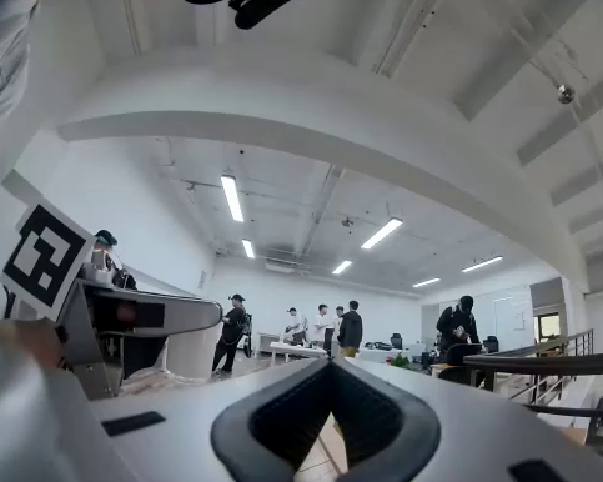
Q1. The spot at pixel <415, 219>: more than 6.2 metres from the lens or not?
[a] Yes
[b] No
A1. b

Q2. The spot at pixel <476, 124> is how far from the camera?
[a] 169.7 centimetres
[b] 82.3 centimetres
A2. a

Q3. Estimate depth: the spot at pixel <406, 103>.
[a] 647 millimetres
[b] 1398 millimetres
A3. b

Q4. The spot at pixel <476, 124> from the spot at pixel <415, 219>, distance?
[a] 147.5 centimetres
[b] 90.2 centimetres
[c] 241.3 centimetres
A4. c

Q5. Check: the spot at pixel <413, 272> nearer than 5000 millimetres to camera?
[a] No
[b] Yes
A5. a

